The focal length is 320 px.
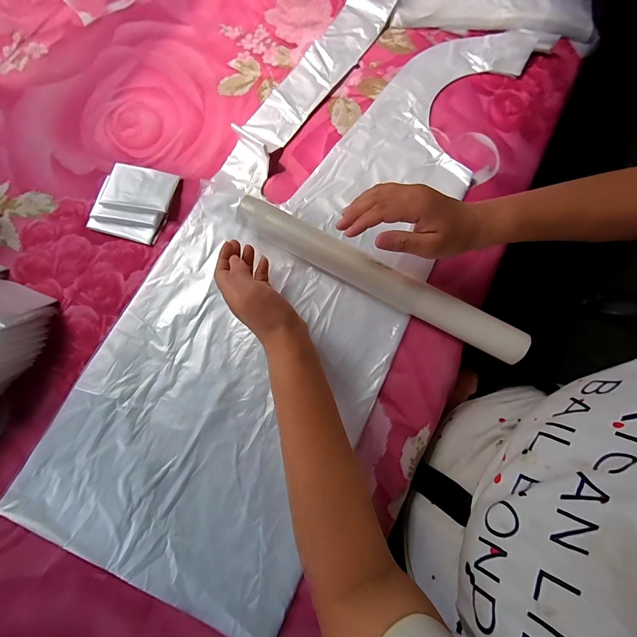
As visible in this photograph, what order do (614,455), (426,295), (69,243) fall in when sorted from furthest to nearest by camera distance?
(69,243), (426,295), (614,455)

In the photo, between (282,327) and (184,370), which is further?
(184,370)

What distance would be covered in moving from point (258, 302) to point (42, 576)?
0.35m

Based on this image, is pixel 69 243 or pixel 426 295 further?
pixel 69 243

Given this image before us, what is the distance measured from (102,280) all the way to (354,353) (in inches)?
12.51

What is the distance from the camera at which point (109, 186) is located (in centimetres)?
39.6

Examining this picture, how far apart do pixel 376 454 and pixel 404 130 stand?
0.42 meters

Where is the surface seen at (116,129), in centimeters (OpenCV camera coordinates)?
(-27.6, -25.8, 43.5)

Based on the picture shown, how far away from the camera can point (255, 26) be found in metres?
0.48

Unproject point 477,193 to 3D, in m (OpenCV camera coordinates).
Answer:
(0.211, -0.165, 0.421)

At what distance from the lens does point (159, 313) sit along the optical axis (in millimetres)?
377

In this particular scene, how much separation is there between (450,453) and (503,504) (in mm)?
139

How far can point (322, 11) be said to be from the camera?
19.23 inches

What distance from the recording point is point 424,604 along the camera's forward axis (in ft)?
0.70

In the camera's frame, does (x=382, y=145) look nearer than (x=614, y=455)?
No

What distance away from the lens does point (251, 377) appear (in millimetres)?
358

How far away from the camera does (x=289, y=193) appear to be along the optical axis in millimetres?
419

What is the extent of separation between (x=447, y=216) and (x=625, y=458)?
0.21 m

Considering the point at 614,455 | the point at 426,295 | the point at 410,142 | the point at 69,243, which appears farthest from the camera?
the point at 410,142

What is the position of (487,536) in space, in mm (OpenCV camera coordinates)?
(116, 150, 219)

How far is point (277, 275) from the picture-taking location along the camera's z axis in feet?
1.28

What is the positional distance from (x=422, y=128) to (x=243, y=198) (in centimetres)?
27.0

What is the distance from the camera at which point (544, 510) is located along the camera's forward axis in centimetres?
20.9
